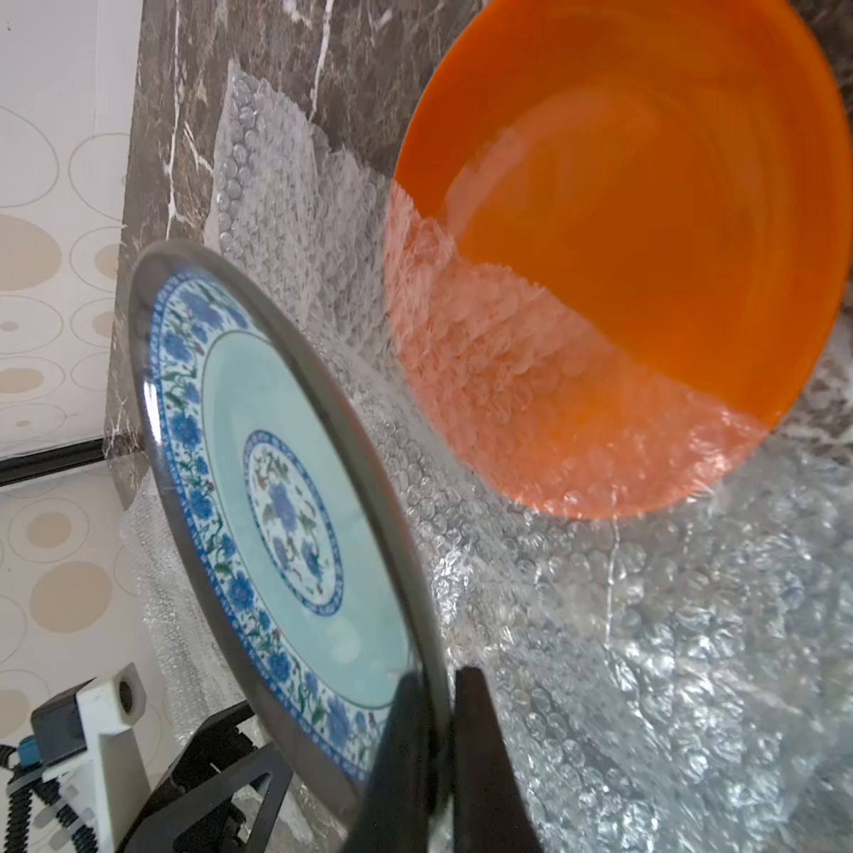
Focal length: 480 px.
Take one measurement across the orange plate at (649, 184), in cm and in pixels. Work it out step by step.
Actual size: about 14.7 cm
Edge pixels: (387, 258), (849, 258)
Apparent size = 849 - 387 = 462 px
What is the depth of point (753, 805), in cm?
16.0
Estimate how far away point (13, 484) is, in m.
0.79
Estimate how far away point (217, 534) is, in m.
0.17
